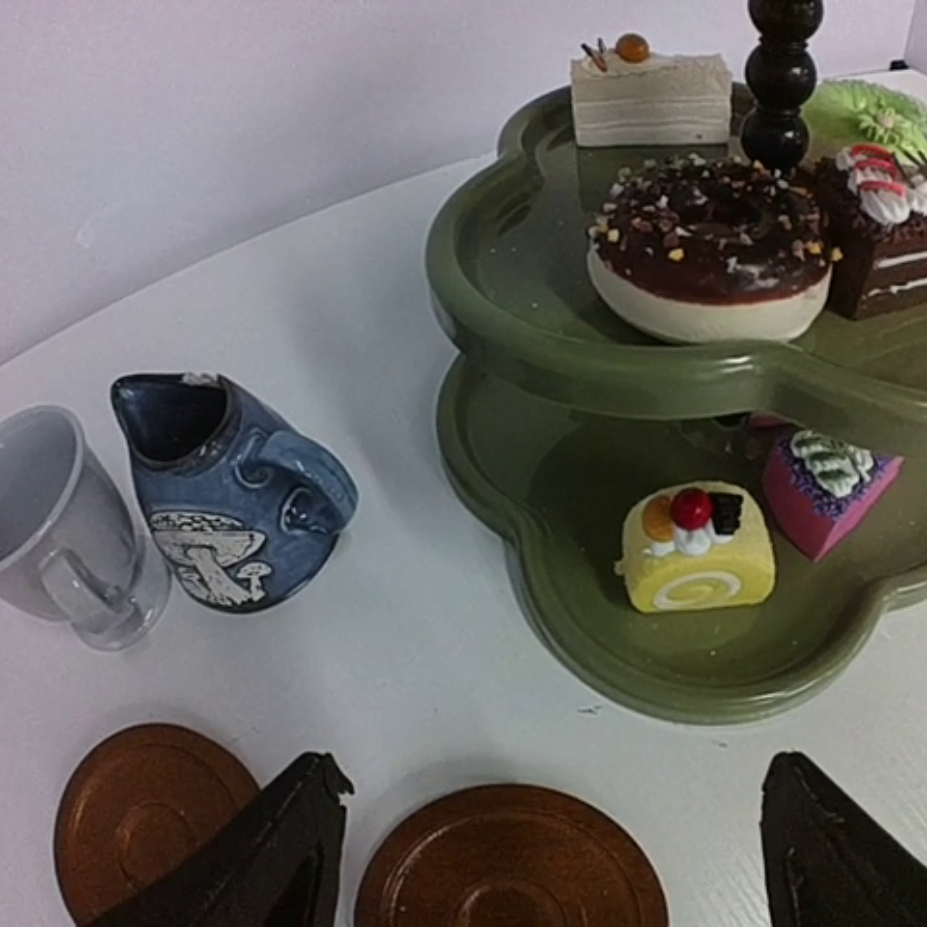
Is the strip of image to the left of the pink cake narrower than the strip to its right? no
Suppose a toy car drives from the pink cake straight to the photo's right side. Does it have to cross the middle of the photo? no
